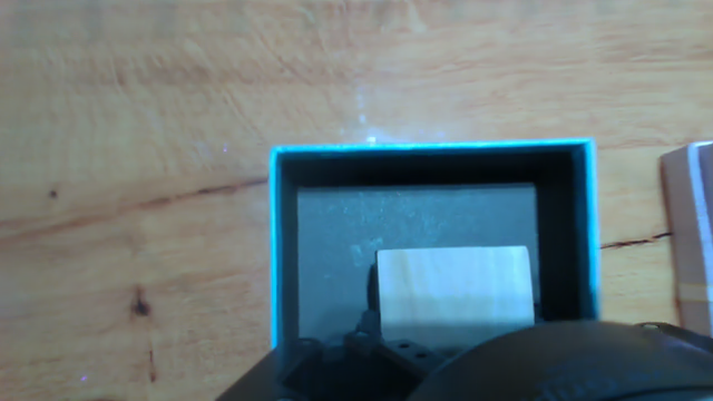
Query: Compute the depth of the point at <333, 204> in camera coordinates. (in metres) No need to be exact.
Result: It's 0.30m away.
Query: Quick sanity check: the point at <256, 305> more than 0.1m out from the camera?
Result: yes
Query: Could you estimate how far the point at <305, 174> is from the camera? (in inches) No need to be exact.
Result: The depth is 11in.
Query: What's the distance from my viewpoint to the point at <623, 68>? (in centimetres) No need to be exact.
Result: Its depth is about 31cm.
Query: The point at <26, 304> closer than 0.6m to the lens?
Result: yes
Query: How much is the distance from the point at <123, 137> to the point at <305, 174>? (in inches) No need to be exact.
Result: 5in
